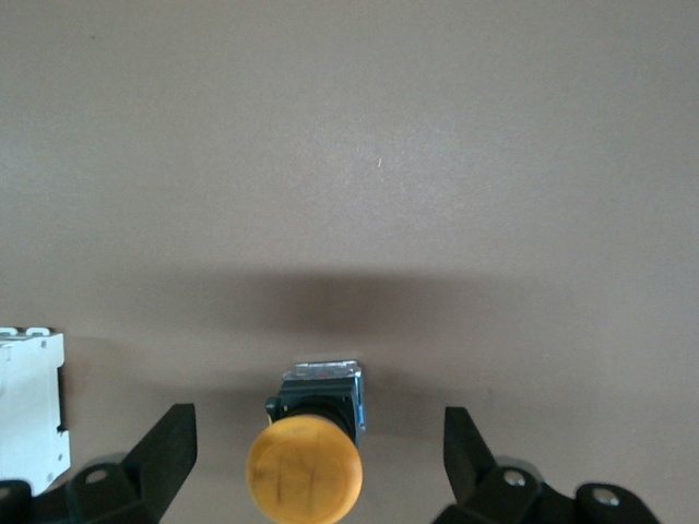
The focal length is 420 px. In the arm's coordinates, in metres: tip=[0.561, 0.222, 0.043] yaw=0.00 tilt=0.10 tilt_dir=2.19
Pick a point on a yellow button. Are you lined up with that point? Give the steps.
Yellow button: pixel (305, 472)
Spot straight below the gripper: (324, 417)
Gap right in the image: about -0.003 m
Gap up in the image: about -0.007 m
Image right, in the arm's axes = (cos(yaw), sin(yaw)) = (cos(0.00), sin(0.00)) = (1.000, 0.000)
Image up, in the arm's axes = (-sin(yaw), cos(yaw)) = (0.000, 1.000)
Move = gap right * image right + gap up * image up = -0.003 * (1.000, 0.000) + (-0.007) * (0.000, 1.000) = (-0.003, -0.007) m
New position = tip + move = (0.561, 0.222) + (-0.003, -0.007) = (0.558, 0.215) m
Length of the move = sqrt((-0.003)^2 + (-0.007)^2) = 0.008 m
Lined up (within 0.02 m)? 0.008 < 0.02, so yes
